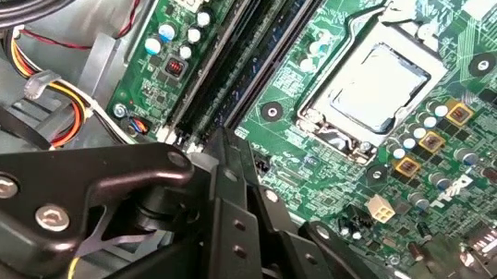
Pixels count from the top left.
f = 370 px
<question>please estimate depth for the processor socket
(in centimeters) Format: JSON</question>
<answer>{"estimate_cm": 18.1}</answer>
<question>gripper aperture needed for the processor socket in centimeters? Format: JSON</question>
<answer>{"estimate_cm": 5.1}</answer>
